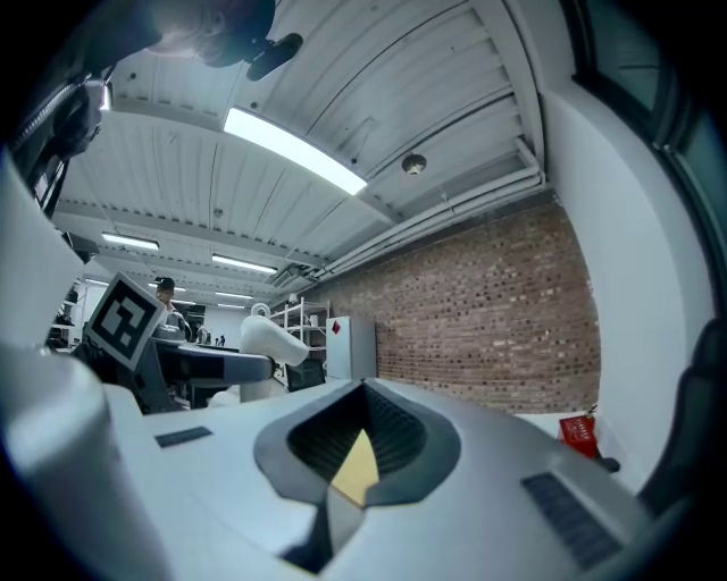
### Depth to pixel (232, 196), please.
Roughly 1.58 m from the viewpoint.

### Camera-to-pixel (247, 149) range?
Depth: 1.07 m.

### What is the range offset of pixel (395, 363) behind pixel (304, 177)?
The gap is 0.67 m.

### Between pixel (337, 266) and pixel (337, 195), which is further from where the shot was taken?
Pixel (337, 266), by depth.

### Estimate how far from the lens pixel (408, 196) is.
Its depth is about 1.90 m.

### If you measured straight from pixel (304, 177) to pixel (337, 195) with a ruler, what would you get?
Close to 0.44 m.

